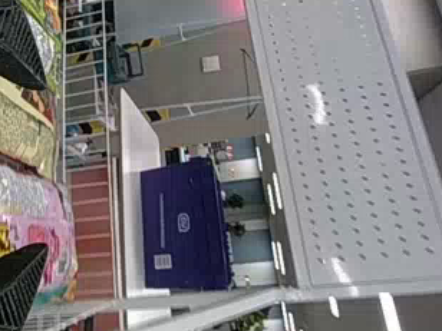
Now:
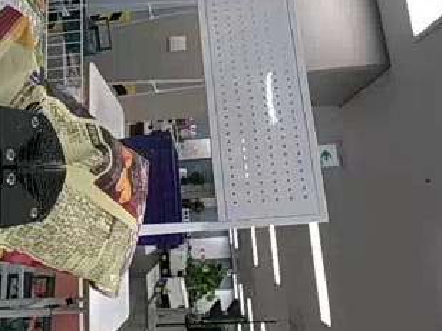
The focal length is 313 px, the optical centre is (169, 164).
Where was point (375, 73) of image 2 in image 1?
[441, 75]
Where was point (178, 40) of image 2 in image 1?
[211, 60]
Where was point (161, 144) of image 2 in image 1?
[200, 171]
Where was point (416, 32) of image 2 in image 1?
out of view
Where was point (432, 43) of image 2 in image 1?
out of view
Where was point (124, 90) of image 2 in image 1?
[157, 116]
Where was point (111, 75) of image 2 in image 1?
[143, 101]
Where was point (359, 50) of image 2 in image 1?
[420, 54]
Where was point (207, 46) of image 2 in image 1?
[262, 51]
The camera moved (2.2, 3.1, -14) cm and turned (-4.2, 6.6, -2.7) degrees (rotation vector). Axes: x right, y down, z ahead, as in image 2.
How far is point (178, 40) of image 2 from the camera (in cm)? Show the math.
Same point in image 1: (211, 60)
Lens distortion: small
With the camera's turn undone = (211, 60) rotated by (4.2, -6.6, 2.7) degrees = (181, 36)
Shift in y = 36 - 40 = -4 px, too small to triangulate
Depth ~ 243.1 cm
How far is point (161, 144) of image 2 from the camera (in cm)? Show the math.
Same point in image 1: (200, 171)
Lens distortion: small
With the camera's turn undone = (200, 171) rotated by (4.2, -6.6, 2.7) degrees = (164, 149)
Shift in y = 149 - 144 = 5 px, too small to triangulate
Depth ~ 144.3 cm
